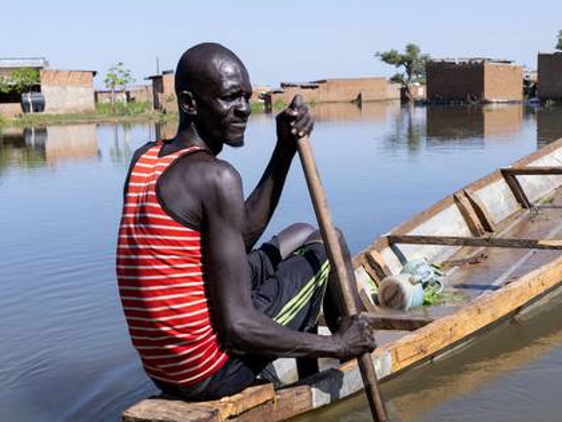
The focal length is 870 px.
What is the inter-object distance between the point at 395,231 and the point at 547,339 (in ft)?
4.52

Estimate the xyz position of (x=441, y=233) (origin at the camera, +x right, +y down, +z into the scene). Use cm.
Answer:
(120, 17, 646)

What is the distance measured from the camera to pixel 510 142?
1753 cm

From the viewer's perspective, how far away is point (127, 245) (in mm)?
2926

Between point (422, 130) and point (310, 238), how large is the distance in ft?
64.4

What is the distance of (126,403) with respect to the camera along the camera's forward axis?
13.2 ft

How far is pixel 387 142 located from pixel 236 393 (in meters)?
16.0

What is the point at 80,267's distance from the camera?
22.9 feet

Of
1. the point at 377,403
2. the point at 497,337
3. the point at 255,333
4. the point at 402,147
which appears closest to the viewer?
the point at 255,333

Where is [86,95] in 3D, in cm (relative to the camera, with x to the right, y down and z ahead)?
(-842, -498, 3773)

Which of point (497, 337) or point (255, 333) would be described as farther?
point (497, 337)

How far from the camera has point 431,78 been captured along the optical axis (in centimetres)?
4033

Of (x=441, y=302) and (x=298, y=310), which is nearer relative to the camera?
(x=298, y=310)

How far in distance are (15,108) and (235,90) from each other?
3326 centimetres

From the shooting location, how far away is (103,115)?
3656 centimetres

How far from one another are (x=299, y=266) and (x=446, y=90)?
37445 millimetres

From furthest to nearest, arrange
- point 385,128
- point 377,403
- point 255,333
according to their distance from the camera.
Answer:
point 385,128
point 377,403
point 255,333

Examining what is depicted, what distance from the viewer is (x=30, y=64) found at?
39.4 m

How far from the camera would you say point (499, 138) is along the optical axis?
1875cm

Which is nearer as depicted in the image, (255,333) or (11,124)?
(255,333)

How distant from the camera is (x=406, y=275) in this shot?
5.23 meters

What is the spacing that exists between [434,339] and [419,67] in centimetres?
5966

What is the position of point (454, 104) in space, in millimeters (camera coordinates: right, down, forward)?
(7749, -4726, 38679)
